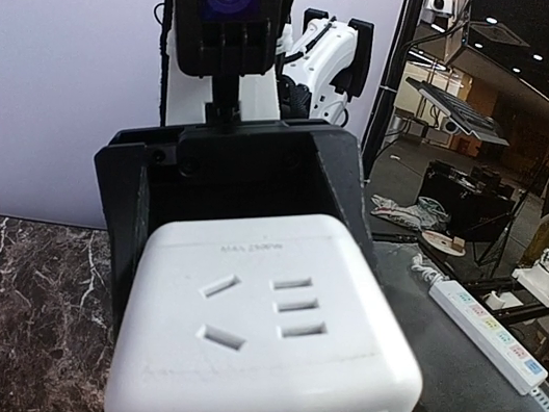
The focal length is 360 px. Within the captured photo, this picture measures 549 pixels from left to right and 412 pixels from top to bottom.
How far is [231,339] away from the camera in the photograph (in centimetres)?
6.3

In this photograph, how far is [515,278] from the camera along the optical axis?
2.673ft

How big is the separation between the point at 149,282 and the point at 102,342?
0.386 metres

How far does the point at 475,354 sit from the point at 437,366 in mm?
112

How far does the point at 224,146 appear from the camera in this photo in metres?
0.137

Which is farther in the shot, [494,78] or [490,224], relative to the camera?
[494,78]

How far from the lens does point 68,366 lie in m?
0.329

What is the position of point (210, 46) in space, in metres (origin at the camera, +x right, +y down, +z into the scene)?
(-0.023, -0.058, 0.120)

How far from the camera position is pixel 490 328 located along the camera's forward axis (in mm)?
565

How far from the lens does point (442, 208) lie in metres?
3.343

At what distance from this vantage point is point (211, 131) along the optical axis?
0.469 ft

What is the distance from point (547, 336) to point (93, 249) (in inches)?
48.83

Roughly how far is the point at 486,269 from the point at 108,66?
327.1cm

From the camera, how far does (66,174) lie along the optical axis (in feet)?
1.974

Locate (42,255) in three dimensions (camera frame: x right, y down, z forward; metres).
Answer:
(-0.366, 0.081, 0.478)

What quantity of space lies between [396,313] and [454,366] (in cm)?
14.7

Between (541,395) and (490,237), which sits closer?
(541,395)

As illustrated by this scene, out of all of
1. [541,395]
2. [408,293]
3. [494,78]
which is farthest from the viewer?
[494,78]

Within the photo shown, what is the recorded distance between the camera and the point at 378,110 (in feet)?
2.304

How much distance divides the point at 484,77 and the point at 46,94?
236.34 inches

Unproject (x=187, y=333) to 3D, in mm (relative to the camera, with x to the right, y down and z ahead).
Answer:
(-16, 24, 64)

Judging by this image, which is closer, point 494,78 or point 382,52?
point 382,52

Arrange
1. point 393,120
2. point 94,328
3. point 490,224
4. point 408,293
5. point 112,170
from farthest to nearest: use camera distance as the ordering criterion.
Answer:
point 490,224 → point 393,120 → point 408,293 → point 94,328 → point 112,170
